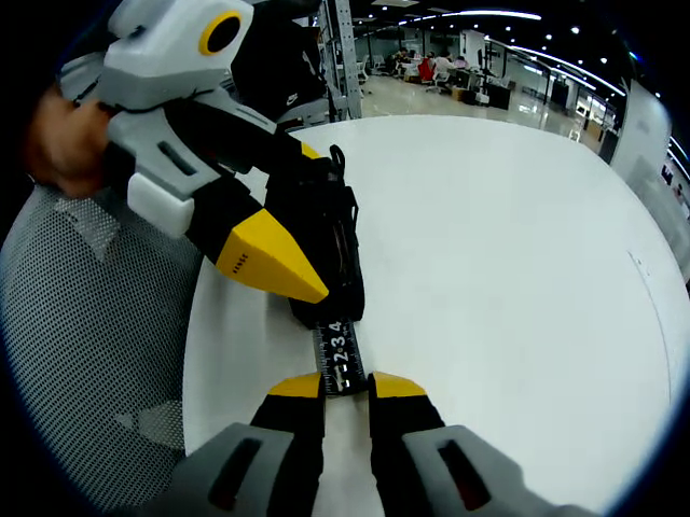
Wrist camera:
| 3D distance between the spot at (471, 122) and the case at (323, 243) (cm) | 50.5 |
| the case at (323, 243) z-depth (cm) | 10.7 |
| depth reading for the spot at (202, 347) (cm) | 14.5 |
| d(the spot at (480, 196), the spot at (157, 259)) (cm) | 34.8 |
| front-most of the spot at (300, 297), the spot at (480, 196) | spot at (300, 297) |
